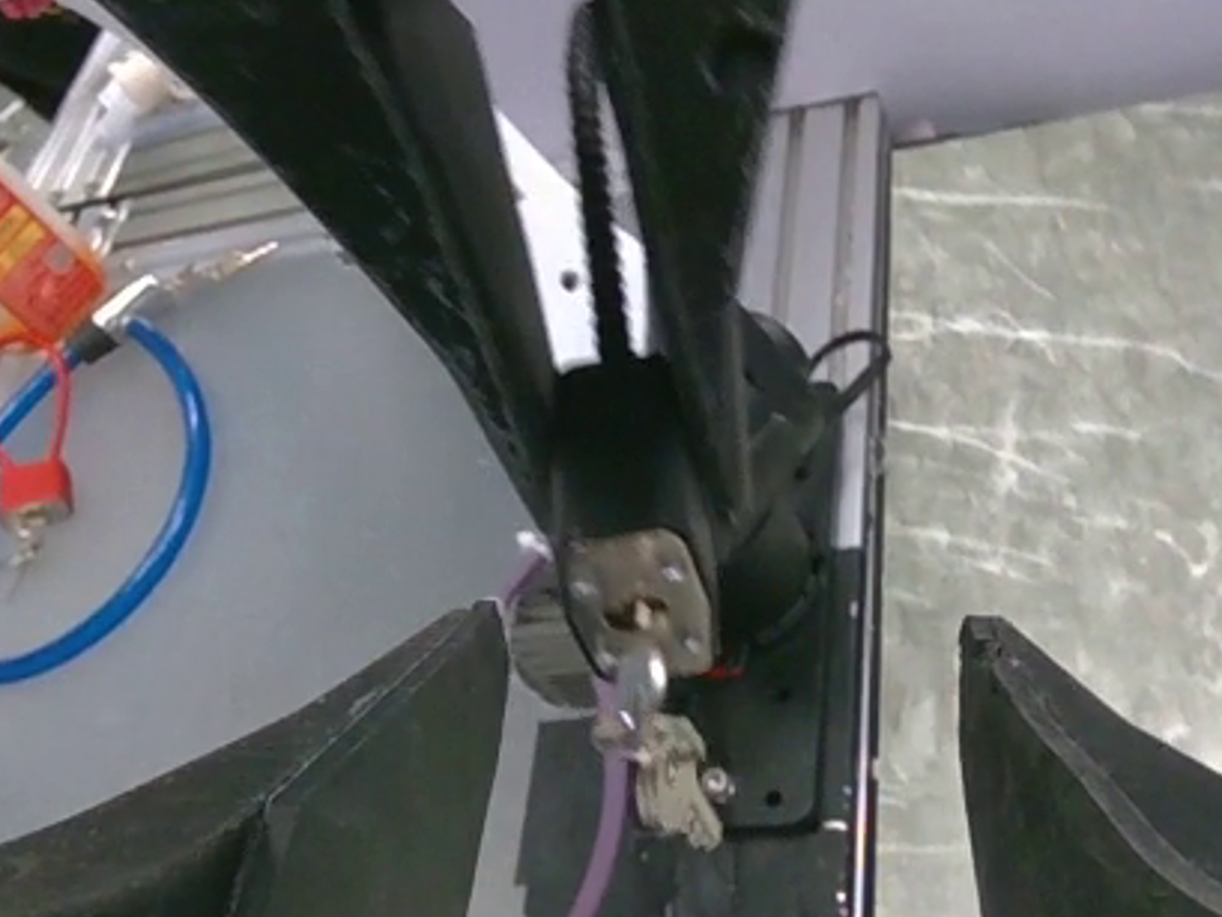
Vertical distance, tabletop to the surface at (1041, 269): 0.00 meters
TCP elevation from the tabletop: 0.30 meters
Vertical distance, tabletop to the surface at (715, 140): 0.34 meters
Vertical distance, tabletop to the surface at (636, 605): 0.30 meters
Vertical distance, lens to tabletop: 0.43 meters
